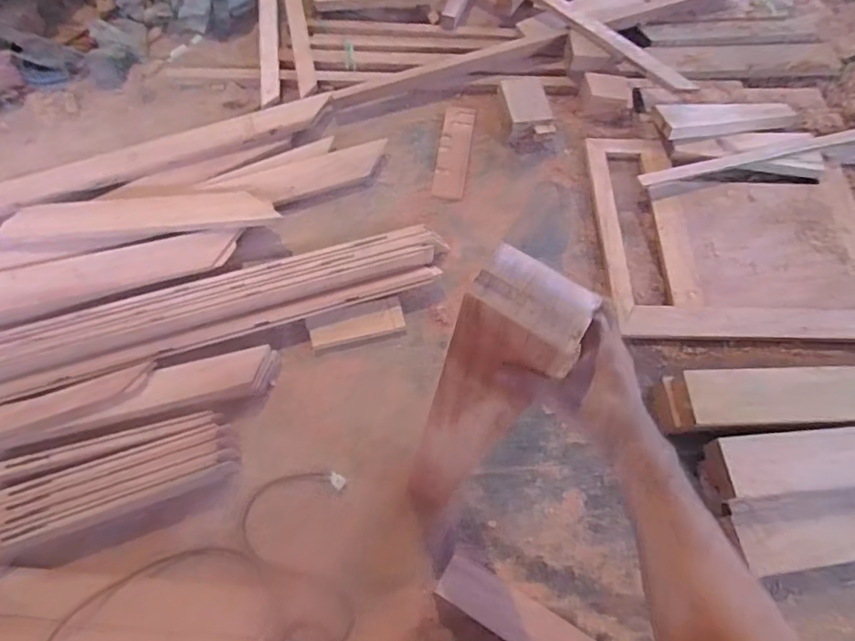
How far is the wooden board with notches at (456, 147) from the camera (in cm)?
183.7
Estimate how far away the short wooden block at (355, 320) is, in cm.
155.7
